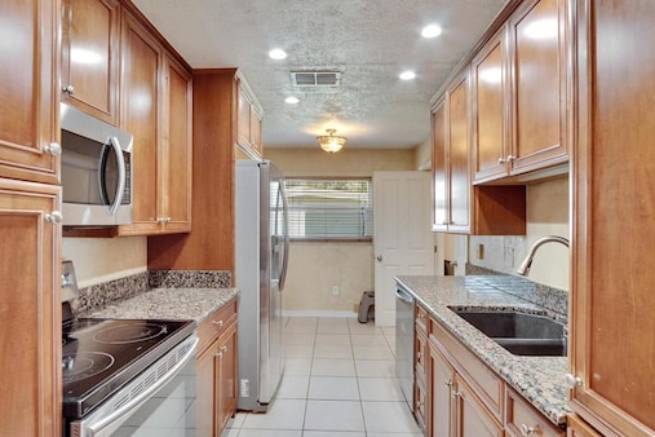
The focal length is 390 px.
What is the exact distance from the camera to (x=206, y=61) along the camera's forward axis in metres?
2.59

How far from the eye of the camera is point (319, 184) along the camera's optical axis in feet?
18.2

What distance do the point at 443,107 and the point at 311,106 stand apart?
120 cm

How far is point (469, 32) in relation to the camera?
218cm

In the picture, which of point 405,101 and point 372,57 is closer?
point 372,57

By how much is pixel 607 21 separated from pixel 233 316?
92.7 inches

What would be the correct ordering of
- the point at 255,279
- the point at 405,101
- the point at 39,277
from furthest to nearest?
the point at 405,101
the point at 255,279
the point at 39,277

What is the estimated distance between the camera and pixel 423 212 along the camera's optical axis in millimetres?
5106

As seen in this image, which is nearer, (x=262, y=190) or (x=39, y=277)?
(x=39, y=277)

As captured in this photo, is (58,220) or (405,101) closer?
(58,220)

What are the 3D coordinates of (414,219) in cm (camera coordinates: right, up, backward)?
(114, -1, -510)

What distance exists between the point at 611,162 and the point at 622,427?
53 centimetres

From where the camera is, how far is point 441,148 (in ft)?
10.2

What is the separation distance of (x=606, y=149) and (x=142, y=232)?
203cm

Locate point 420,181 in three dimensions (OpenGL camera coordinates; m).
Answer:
(1.22, 0.48, -5.09)

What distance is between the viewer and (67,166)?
1.44 m

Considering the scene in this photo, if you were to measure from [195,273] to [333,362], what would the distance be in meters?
1.72

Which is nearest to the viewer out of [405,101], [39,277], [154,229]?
[39,277]

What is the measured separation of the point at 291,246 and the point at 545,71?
4.23 m

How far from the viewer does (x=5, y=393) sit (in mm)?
819

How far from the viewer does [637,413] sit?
2.43ft

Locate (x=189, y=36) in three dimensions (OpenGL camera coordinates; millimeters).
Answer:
(-803, 1053, -2252)

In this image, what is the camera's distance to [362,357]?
3.87 meters
